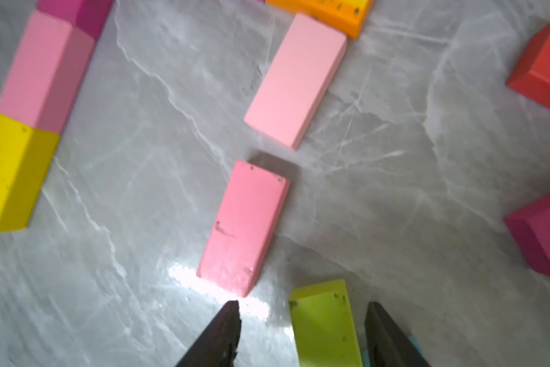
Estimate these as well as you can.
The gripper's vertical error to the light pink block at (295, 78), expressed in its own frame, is 8cm up.
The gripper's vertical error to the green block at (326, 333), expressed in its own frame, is 2cm down.
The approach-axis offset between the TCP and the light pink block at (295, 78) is 6cm.
